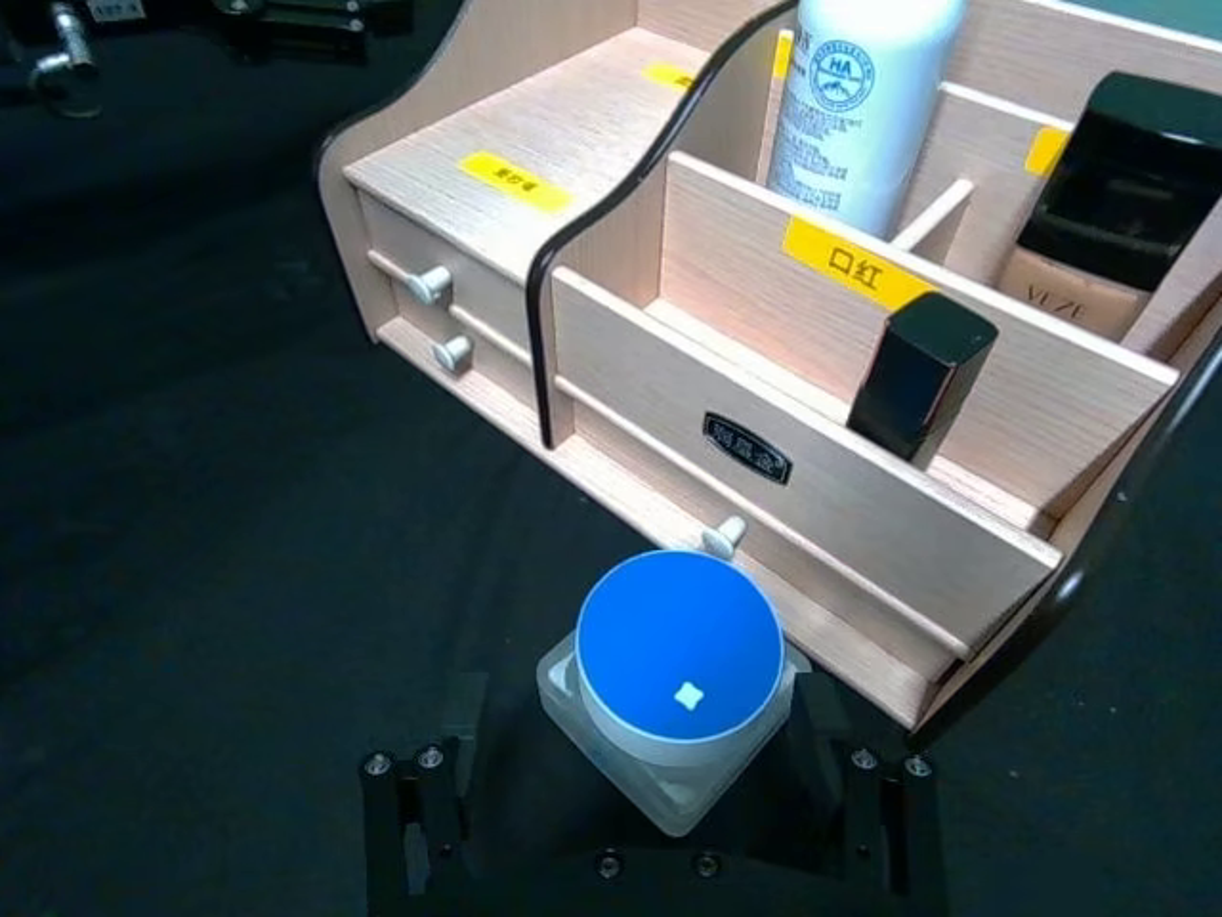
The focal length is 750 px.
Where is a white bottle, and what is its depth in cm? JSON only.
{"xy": [867, 65], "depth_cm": 19.8}
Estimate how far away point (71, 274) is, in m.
0.377
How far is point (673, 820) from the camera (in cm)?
19.8
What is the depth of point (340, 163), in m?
0.281
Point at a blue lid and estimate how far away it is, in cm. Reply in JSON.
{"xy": [680, 644], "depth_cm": 19.4}
